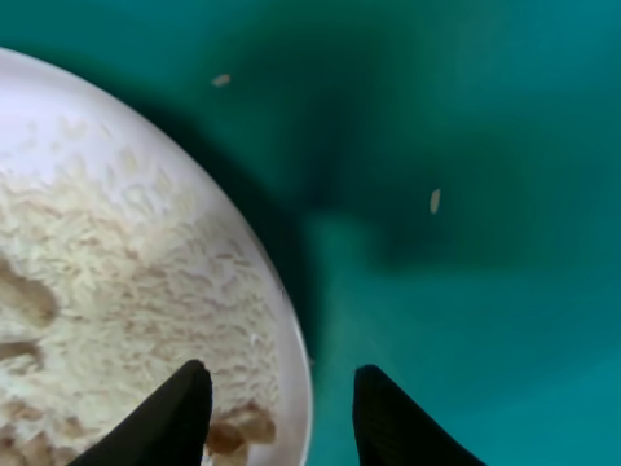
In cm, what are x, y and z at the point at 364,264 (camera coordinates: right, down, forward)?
(1.5, 0.9, 11.9)

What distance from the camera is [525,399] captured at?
0.417 ft

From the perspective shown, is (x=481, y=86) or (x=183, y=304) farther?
(x=183, y=304)

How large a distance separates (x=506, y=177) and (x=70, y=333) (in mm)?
131

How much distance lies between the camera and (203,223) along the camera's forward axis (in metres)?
0.114

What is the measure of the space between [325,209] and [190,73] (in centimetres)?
5.1

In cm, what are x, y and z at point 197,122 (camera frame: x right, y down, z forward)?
(-3.1, -3.0, 11.2)

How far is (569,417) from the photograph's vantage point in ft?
0.418

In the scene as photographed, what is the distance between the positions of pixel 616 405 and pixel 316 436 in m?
0.089

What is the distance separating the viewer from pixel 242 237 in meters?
0.116

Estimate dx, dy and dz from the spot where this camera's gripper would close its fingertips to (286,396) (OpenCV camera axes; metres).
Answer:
(0.000, 0.015, 0.032)

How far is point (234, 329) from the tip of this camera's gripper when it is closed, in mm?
34

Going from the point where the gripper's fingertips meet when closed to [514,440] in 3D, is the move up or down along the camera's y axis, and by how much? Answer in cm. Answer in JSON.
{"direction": "down", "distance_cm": 3.0}

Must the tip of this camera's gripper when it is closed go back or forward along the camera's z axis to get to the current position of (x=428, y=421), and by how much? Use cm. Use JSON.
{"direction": "back", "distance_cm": 2.7}

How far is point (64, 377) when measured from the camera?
0.129 m

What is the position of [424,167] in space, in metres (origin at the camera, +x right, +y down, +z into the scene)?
(0.029, -0.017, 0.110)

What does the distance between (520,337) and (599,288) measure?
2.4 cm

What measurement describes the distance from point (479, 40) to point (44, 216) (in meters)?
0.125

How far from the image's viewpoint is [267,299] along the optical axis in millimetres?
119

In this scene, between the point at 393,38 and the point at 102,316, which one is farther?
the point at 102,316

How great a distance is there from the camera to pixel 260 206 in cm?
11.7

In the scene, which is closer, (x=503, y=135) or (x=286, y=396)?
(x=503, y=135)

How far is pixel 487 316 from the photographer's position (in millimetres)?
120

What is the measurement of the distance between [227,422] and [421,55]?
0.401ft

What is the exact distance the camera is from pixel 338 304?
0.407 feet
